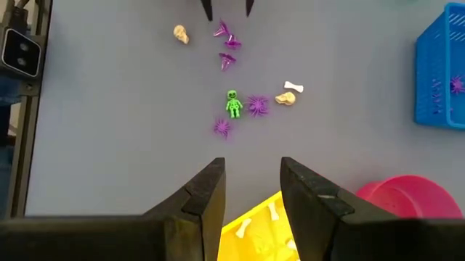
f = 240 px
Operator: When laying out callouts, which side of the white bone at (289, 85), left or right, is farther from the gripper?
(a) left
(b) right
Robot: (b) right
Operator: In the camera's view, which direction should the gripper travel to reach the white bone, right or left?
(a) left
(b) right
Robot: (b) right
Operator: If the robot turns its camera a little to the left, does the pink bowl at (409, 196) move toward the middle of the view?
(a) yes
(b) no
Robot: (b) no
